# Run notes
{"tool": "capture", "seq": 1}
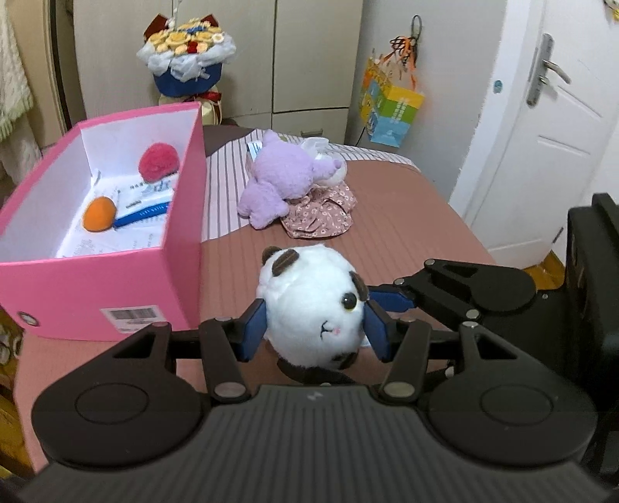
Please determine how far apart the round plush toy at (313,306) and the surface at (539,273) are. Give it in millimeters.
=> About 1636 mm
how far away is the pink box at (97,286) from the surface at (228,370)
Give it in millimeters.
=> About 148 mm
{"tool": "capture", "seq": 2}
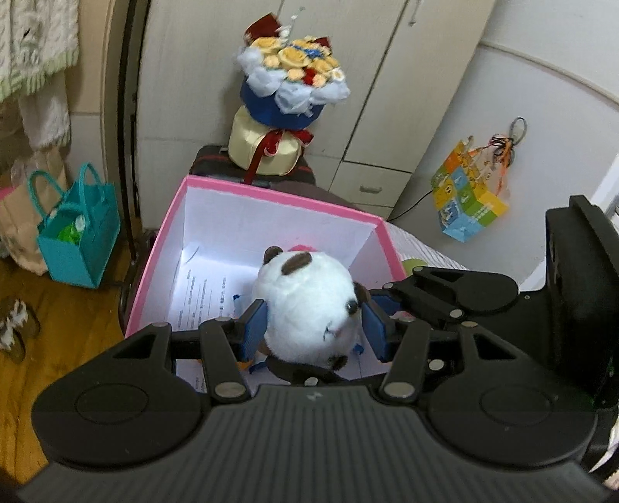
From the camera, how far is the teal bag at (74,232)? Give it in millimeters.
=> About 635 mm
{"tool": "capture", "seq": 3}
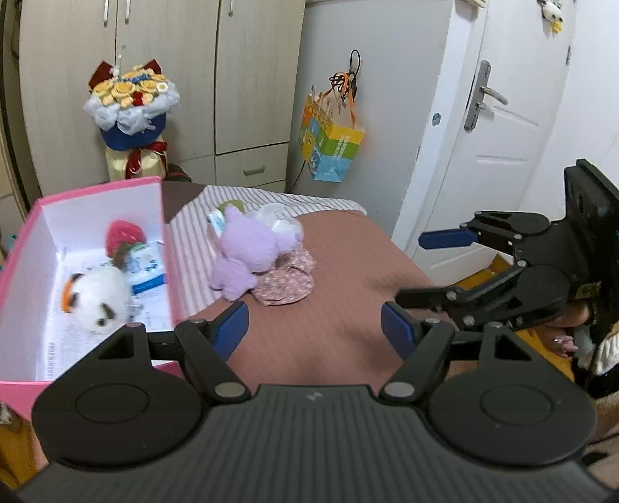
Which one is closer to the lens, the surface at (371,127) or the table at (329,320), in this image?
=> The table at (329,320)
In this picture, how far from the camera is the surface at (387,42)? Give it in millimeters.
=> About 665 mm
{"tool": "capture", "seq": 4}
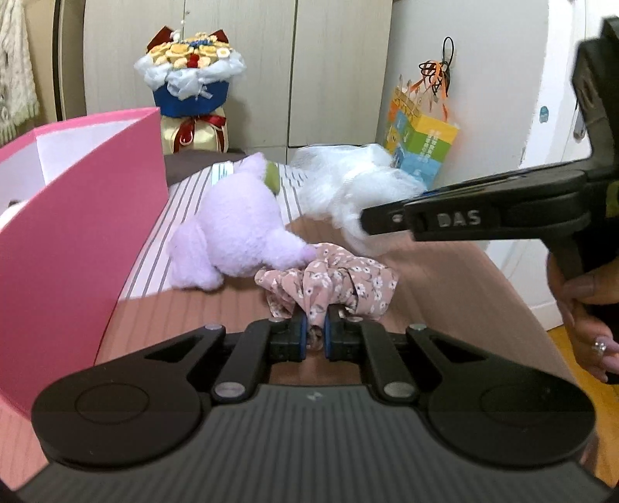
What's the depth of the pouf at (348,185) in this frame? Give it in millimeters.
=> About 194 mm
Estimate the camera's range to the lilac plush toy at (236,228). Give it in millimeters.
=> About 175 mm
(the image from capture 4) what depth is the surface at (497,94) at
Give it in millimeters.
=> About 477 mm
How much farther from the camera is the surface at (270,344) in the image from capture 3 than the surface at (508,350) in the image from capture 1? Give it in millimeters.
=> 239 mm
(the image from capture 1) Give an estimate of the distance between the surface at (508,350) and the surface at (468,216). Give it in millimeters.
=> About 861 mm
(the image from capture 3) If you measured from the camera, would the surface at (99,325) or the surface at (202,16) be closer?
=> The surface at (99,325)
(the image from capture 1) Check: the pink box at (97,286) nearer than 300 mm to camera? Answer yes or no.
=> Yes
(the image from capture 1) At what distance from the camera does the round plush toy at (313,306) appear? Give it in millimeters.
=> About 145 mm
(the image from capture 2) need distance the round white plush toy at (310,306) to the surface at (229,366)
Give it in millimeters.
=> About 75 mm
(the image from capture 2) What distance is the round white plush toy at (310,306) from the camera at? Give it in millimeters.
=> About 144 mm
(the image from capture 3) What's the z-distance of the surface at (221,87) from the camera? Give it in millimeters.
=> About 905 mm
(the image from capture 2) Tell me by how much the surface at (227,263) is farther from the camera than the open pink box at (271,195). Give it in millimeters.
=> About 52 mm
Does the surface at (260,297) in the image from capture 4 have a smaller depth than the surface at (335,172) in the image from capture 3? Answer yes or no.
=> Yes
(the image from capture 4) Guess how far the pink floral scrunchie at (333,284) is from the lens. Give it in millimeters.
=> About 138 mm
